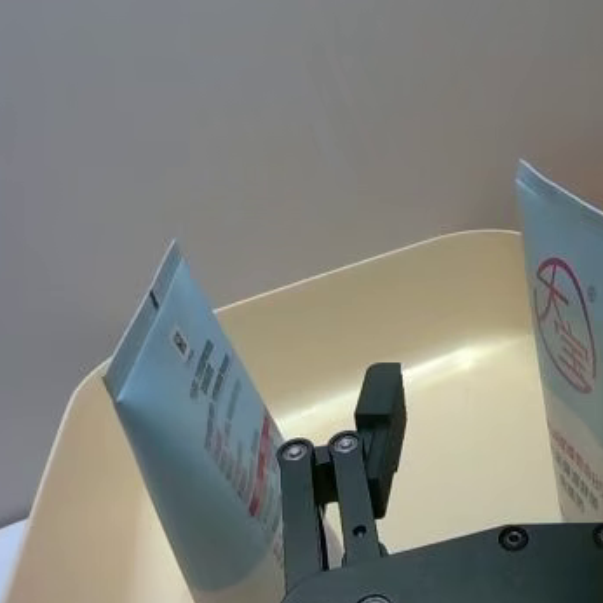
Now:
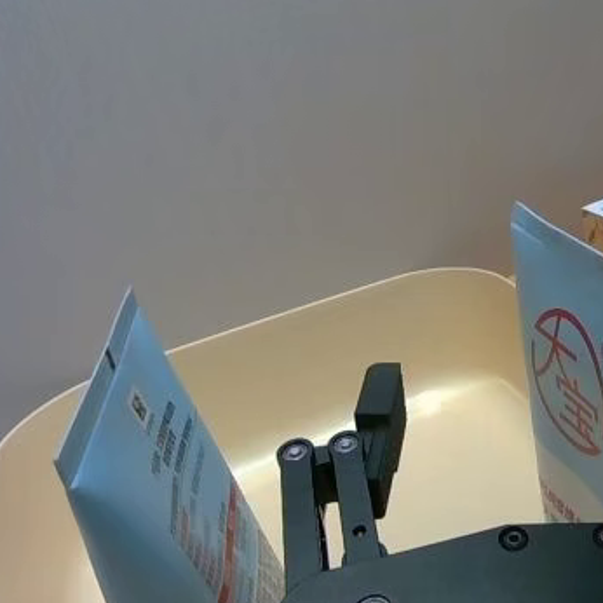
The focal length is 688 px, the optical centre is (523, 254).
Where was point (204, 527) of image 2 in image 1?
[238, 447]
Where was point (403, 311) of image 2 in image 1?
[439, 271]
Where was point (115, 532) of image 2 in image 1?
[156, 442]
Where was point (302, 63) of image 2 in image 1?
[338, 34]
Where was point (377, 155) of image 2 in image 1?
[412, 122]
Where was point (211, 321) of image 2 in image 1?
[261, 280]
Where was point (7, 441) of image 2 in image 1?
[84, 385]
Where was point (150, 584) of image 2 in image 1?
[188, 489]
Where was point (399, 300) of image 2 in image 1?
[436, 261]
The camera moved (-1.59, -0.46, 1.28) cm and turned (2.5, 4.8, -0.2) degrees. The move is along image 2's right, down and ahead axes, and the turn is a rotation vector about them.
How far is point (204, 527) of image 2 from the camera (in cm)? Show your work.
Match in image 1: (238, 447)
Lens distortion: small
With the camera's turn undone = (238, 447) rotated by (-2.5, -4.8, 0.2) degrees = (163, 487)
Disparity in x = 163 - 204 = -41 px
Pixels from centre = 163 - 523 = -360 px
Depth = (focal length · move right - pixels from centre · move ahead) / disparity = (688 · (-1.59) - (-360) · 1.28) / (-41) = (-1093.92 - (-460.8)) / (-41) = -633.12 / (-41) = 15.4 cm
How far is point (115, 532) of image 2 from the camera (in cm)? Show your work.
Match in image 1: (156, 442)
Lens distortion: small
With the camera's turn undone = (156, 442) rotated by (-2.5, -4.8, 0.2) degrees = (72, 484)
Disparity in y = 484 - 532 = -48 px
Pixels from centre = 484 - 254 = 230 px
Depth = (focal length · move down - pixels from centre · move ahead) / disparity = (688 · (-0.46) - 230 · 1.28) / (-48) = (-316.48 - 294.4) / (-48) = -610.88 / (-48) = 12.7 cm
